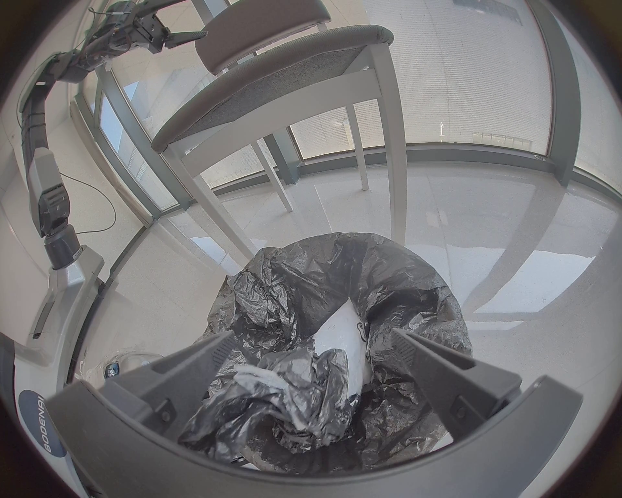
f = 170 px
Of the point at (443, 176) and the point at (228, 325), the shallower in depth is the point at (228, 325).
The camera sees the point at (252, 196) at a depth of 102 centimeters.
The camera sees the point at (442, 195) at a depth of 47 centimeters.
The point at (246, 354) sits 15 centimeters from the camera.
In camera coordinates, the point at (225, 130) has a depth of 19 centimeters.
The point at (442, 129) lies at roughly 54 centimeters from the camera.
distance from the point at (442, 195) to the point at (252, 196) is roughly 101 centimeters
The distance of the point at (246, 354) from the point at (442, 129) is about 102 centimeters.
